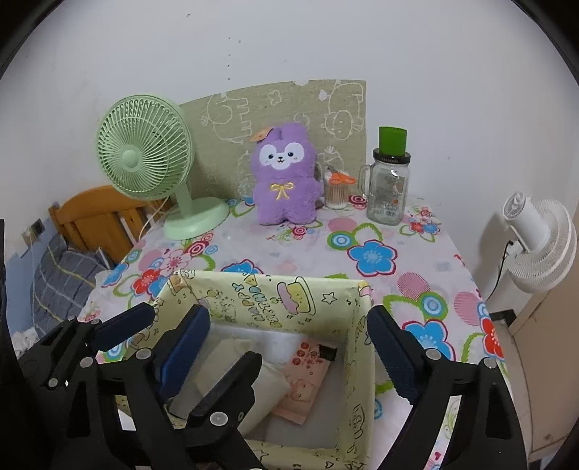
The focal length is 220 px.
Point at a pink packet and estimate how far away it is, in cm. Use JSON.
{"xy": [304, 372], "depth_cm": 19.7}
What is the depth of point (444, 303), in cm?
25.1
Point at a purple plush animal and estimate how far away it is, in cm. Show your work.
Pixel: (286, 191)
Opposite edges: (254, 176), (313, 172)
Size in pixels = √((313 − 254)² + (176 − 172)²) = 59 px
True size ≈ 12.0 cm
Depth = focal length × true size / size in pixels = 220 × 12.0 / 59 = 44.7 cm
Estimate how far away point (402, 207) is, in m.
0.386
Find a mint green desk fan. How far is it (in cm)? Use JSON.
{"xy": [145, 150], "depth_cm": 29.3}
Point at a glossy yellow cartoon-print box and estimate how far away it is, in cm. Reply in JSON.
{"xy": [324, 307], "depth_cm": 20.2}
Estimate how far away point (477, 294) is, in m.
0.248
